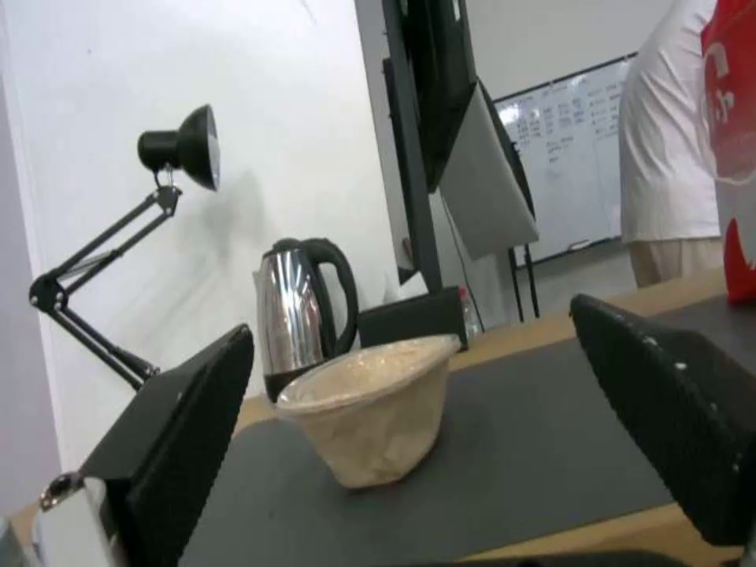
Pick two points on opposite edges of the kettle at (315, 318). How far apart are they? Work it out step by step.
True size ≈ 19.5 cm
Edge pixels: (258, 321), (356, 317)
Apparent size = √((356 − 258)² + (321 − 317)²) = 98 px
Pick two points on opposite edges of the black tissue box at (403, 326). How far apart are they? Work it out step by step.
True size ≈ 20.8 cm
Edge pixels: (359, 334), (463, 317)
Apparent size = √((463 − 359)² + (334 − 317)²) = 105 px
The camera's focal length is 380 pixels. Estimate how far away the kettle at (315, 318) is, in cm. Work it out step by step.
Depth = focal length × true size / apparent size = 380 × 19.5 / 98 = 75.6 cm
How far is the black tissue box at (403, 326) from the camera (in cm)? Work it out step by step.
Depth = focal length × true size / apparent size = 380 × 20.8 / 105 = 75.3 cm
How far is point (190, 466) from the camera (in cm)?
8.5
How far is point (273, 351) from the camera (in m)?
0.754
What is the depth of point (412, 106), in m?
0.987
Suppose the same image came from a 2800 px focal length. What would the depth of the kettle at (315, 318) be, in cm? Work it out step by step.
Depth = focal length × true size / apparent size = 2800 × 19.5 / 98 = 557.1 cm
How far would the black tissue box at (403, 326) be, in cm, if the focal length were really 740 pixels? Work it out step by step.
Depth = focal length × true size / apparent size = 740 × 20.8 / 105 = 146.6 cm
